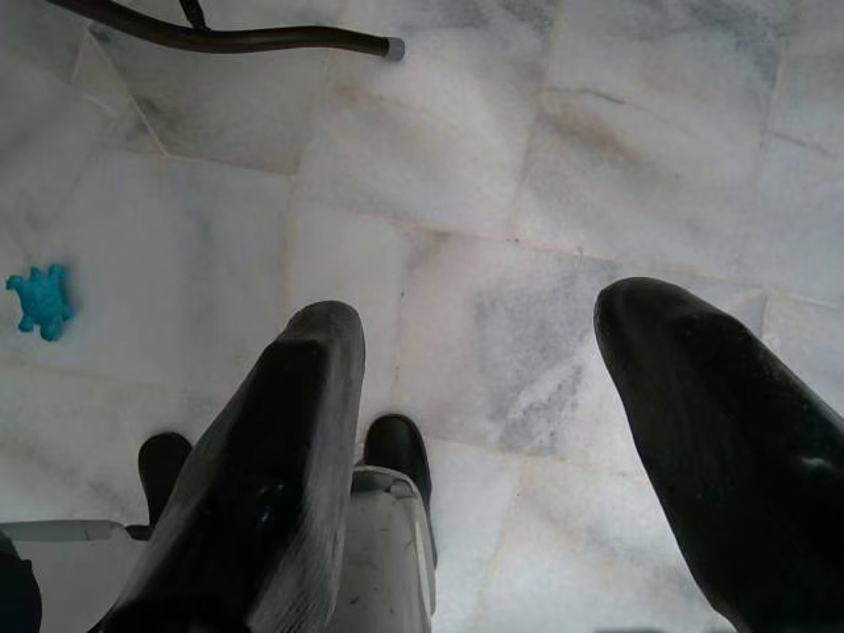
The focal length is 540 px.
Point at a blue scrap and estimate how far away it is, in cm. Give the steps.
Position in the image: (45, 306)
Edge pixels: (33, 267), (45, 339)
Size in pixels = √((45 − 33)² + (339 − 267)²) = 73 px
Actual size ≈ 9.2 cm
Distance from the camera = focal length × actual size ÷ size in pixels = 540 × 9.2 ÷ 73 = 68.1 cm
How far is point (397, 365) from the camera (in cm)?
64.7
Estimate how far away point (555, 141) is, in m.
0.667
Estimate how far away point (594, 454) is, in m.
0.632
